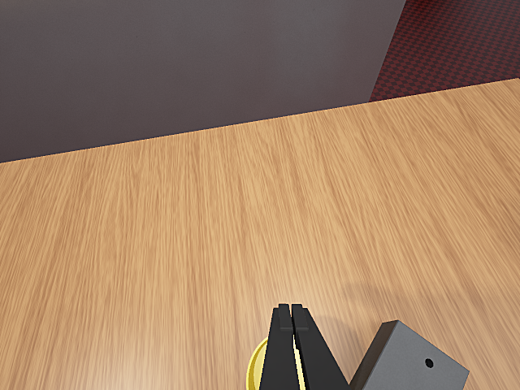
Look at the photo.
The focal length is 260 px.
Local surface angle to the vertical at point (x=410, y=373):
90°
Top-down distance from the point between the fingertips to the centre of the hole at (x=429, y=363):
0.08 m
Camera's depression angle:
60°
